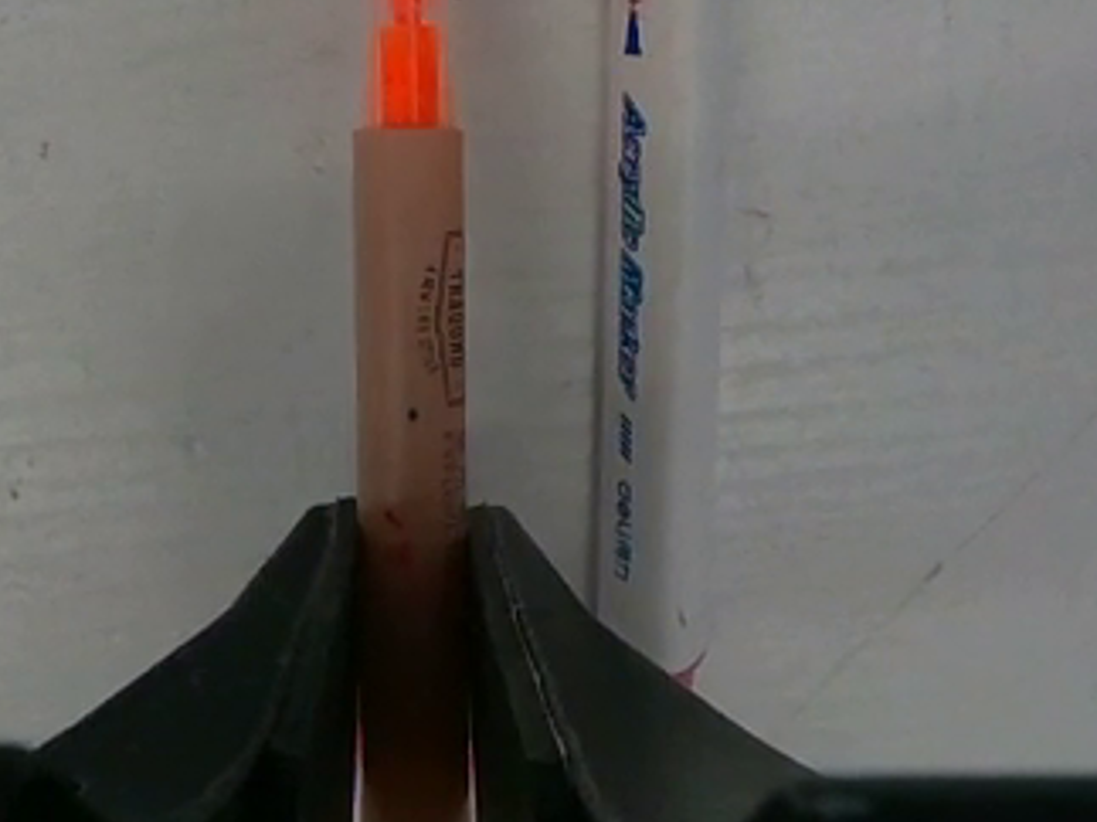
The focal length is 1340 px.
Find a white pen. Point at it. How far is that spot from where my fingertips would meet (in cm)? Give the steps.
Where the fingertips would meet: pixel (408, 474), depth ≈ 14.9 cm
White pen: pixel (663, 191), depth ≈ 14.2 cm
Ahead = object depth − fingertip depth = 14.2 − 14.9 = -0.7 cm
Right of the fingertips ≈ 2.7 cm
Down from the fingertips ≈ -3.1 cm
Distance = √(ahead² + right² + down²) = √((-0.7)² + 2.7² + (-3.1)²) = 4.2 cm
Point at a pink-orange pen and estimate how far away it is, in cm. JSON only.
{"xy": [412, 297], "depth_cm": 13.1}
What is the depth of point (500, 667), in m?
0.096
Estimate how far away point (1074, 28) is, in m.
0.147
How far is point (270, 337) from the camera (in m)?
0.155
